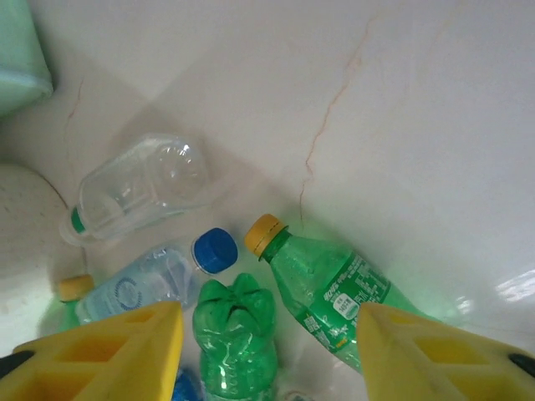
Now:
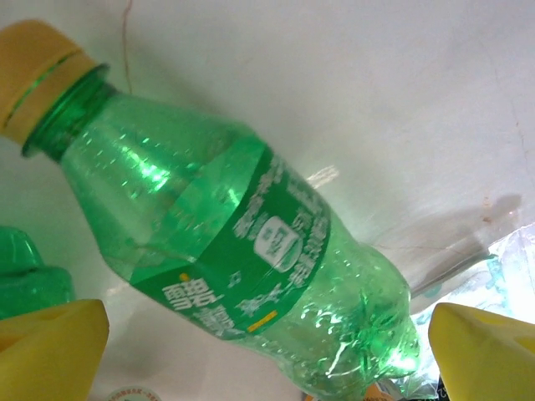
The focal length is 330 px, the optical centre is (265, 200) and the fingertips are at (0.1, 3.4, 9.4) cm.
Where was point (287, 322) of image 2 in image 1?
[352, 345]
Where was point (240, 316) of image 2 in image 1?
[331, 337]
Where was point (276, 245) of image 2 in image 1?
[344, 306]
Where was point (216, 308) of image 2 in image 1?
[321, 332]
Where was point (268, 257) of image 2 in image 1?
[340, 311]
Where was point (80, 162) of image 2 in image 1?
[276, 263]
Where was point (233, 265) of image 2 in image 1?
[323, 311]
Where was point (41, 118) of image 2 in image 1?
[265, 247]
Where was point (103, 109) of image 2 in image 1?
[285, 242]
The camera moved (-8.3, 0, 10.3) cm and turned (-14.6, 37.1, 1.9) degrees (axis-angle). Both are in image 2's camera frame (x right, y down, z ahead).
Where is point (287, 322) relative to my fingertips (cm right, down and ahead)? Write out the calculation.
In image 1: (352, 345)
Lens distortion: small
With the camera's turn undone = (352, 345) rotated by (14.6, -37.1, -1.9) degrees = (133, 255)
Disparity in x = 133 - 287 = -154 px
Pixels from centre = 133 - 265 = -132 px
Depth = (focal length × move right - pixels from centre × move ahead) / disparity = (330 × (-8.3) - (-132) × 10.3) / (-154) = (-2739 - (-1359.6)) / (-154) = -1379.4 / (-154) = 9.0 cm
Right of the camera = (x - centre x) × depth / focal length = (287 - 265) × 9.0 / 330 = 0.6 cm
Down from the camera = (y - centre y) × depth / focal length = (322 - 200) × 9.0 / 330 = 3.3 cm
Offset = (right, down, depth) - fingertips = (0.6, 3.3, 9.0) - (0.1, 3.4, 9.4) = (0.5, -0.1, -0.4) cm
Between the fingers? yes
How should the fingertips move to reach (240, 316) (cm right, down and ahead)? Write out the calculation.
In image 1: (331, 337)
Lens distortion: small
With the camera's turn undone = (331, 337) rotated by (14.6, -37.1, -1.9) degrees = (111, 252)
Disparity in x = 111 - 240 = -129 px
Pixels from centre = 111 - 265 = -154 px
Depth = (focal length × move right - pixels from centre × move ahead) / disparity = (330 × (-8.3) - (-154) × 10.3) / (-129) = (-2739 - (-1586.2)) / (-129) = -1152.8 / (-129) = 8.9 cm
Right of the camera = (x - centre x) × depth / focal length = (240 - 265) × 8.9 / 330 = -0.7 cm
Down from the camera = (y - centre y) × depth / focal length = (316 - 200) × 8.9 / 330 = 3.1 cm
Offset = (right, down, depth) - fingertips = (-0.7, 3.1, 8.9) - (0.1, 3.4, 9.4) = (-0.8, -0.3, -0.5) cm
Between the fingers? yes
